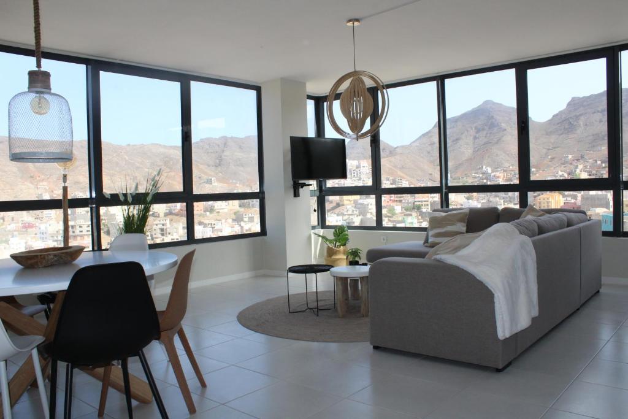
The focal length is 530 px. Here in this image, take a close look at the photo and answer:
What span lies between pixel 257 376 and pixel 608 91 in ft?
16.2

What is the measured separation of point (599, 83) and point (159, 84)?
16.3 ft

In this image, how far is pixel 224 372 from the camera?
3.34 metres

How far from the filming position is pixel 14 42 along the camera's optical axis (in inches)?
194

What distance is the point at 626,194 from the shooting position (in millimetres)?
5703

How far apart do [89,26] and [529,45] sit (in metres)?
4.38

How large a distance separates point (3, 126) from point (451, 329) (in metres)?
4.37

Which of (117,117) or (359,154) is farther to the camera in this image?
(359,154)

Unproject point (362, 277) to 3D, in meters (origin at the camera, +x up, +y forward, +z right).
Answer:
(-0.58, 4.54, 0.41)

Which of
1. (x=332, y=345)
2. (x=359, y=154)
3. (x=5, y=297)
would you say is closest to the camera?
(x=5, y=297)

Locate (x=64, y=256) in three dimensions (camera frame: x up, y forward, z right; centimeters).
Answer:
(-28, 311, -147)

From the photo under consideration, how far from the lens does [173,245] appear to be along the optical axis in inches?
245

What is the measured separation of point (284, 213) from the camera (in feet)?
22.9

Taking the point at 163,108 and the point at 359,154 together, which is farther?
the point at 359,154

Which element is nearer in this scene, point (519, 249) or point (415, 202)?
point (519, 249)

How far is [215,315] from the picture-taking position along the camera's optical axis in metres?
4.88

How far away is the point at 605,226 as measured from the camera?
5.83 meters

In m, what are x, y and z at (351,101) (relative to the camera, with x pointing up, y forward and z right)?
(1.01, 4.93, 0.35)

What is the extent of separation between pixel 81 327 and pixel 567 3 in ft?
14.3

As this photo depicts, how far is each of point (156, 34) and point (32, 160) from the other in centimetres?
229

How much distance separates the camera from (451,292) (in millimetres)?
3189

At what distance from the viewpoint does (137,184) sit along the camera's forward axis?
225 inches

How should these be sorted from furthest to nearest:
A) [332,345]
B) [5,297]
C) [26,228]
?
1. [26,228]
2. [332,345]
3. [5,297]
